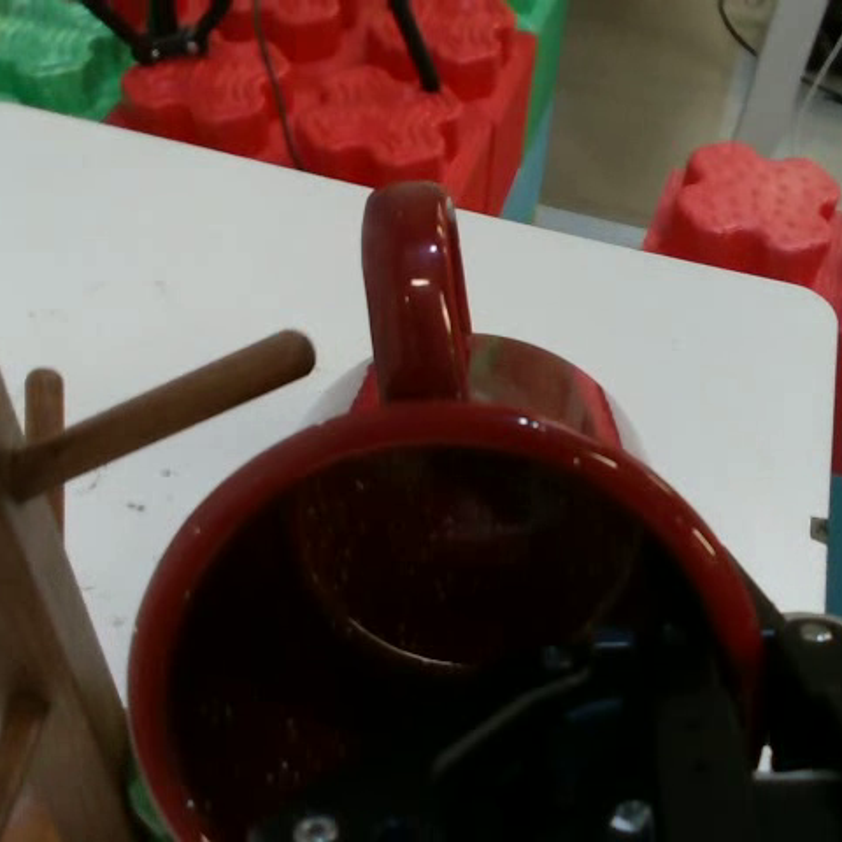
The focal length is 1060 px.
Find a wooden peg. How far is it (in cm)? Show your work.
Pixel: (162, 411)
Edges: (8, 480), (310, 345)
Apparent span = sqrt((310 - 8)**2 + (480 - 345)**2) = 331 px
Actual span ~ 6.5 cm
Depth = focal length * actual span / apparent span = 1060 * 6.5 / 331 = 20.8 cm
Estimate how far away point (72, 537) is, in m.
0.503
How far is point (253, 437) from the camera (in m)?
0.552
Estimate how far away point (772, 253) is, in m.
0.761
